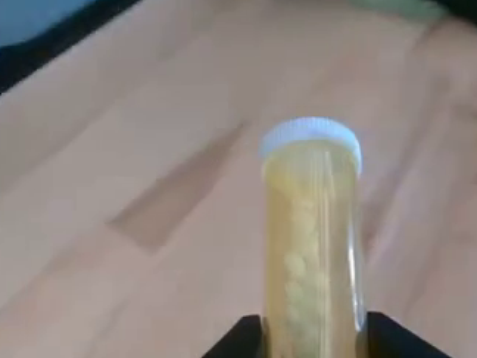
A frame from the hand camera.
gripper-frame in-plane gripper move to the white cap ... left: 1 millimetre, up: 41 millimetres
horizontal and vertical TCP correction for the yellow medicine bottle ... left: 2 millimetres, up: 18 millimetres
end effector advance needed to reach the white cap ... 24 millimetres
the yellow medicine bottle distance from lens ... 102 millimetres
